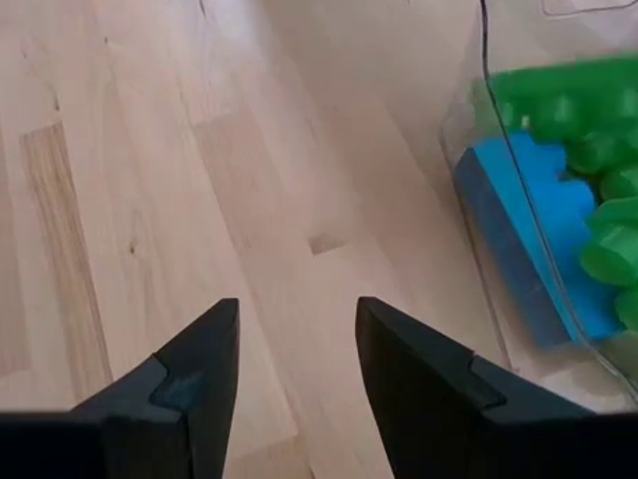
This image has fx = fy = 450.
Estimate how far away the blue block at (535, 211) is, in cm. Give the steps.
True size ≈ 12.8 cm
Opposite edges: (498, 138), (600, 339)
Size in pixels = sqrt((600 - 498)^2 + (339 - 138)^2) = 225 px
Distance = focal length * true size / size in pixels = 450 * 12.8 / 225 = 25.6 cm
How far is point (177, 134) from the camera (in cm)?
33.9
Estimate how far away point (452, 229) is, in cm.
29.5
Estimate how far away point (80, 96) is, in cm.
36.1
